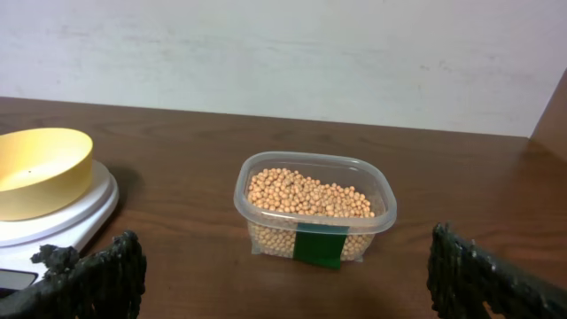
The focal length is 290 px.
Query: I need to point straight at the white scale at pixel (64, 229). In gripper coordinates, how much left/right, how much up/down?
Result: left by 8.3 inches, down by 4.2 inches
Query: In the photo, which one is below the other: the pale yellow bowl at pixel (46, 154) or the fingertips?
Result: the fingertips
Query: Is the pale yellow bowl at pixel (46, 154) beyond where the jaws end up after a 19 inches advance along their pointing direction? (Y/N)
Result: N
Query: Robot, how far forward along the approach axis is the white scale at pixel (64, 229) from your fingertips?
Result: 5.9 inches
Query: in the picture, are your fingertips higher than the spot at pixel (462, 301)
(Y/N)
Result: Y
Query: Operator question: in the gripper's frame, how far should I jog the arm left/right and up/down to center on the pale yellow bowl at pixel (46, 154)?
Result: left by 10.7 inches, down by 2.4 inches
